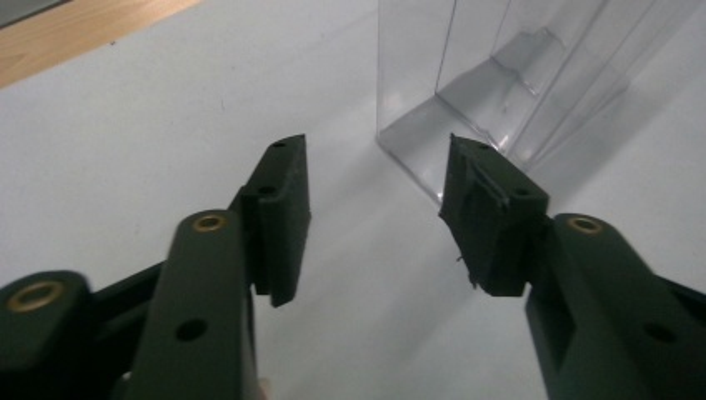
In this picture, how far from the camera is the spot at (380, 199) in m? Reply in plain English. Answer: The spot at (380, 199) has a depth from the camera of 0.158 m.
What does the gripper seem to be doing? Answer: Hovering with open jaws, holding nothing
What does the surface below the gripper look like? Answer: It is a plain, whitish surface, with a strip of wood showing at the top left.
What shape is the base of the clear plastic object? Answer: Roughly rectangular, with straight edges
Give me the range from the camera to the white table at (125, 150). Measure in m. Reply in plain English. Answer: The camera sees the white table at (125, 150) at a depth of 0.173 m.
